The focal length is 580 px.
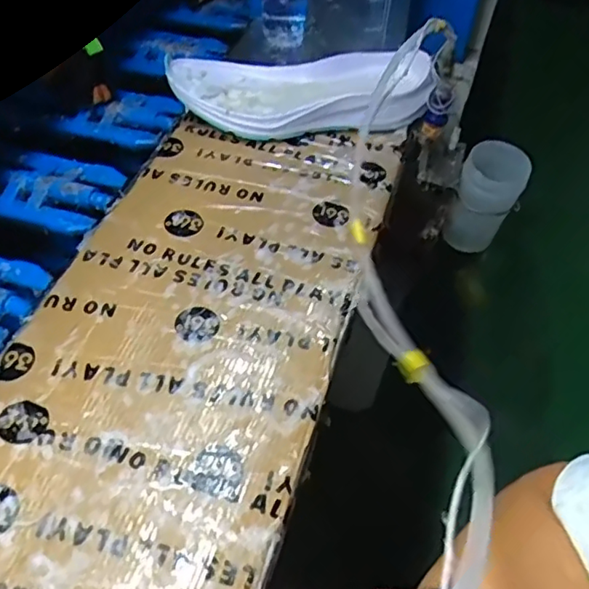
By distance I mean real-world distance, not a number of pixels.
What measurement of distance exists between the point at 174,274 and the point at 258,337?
93mm

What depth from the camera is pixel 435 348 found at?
1334 mm

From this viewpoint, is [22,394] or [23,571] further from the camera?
[22,394]

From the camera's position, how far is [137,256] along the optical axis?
0.49m

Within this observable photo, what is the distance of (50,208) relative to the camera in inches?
22.71

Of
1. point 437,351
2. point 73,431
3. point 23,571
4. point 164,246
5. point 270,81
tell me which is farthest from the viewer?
point 437,351

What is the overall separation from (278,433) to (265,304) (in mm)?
112

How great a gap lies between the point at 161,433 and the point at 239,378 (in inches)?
2.61

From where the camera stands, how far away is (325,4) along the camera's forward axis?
0.62 m

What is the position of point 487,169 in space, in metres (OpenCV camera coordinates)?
(0.243, -0.157, 0.729)

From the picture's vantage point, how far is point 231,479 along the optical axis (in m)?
0.38

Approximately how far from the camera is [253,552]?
0.35m

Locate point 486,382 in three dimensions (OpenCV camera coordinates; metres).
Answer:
(0.462, 0.210, 1.391)

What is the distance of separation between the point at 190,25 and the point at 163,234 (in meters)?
0.48

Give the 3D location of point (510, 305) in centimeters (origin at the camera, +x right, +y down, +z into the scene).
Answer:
(62.6, 3.3, 168.2)

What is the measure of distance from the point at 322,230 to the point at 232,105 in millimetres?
167

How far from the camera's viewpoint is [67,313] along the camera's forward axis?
448 millimetres

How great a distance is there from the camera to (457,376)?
4.425 feet

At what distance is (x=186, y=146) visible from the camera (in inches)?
22.73

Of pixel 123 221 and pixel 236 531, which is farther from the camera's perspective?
pixel 123 221

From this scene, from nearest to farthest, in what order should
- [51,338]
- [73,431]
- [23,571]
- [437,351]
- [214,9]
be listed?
1. [23,571]
2. [73,431]
3. [51,338]
4. [214,9]
5. [437,351]

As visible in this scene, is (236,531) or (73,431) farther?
(73,431)

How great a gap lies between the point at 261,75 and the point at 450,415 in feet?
1.54
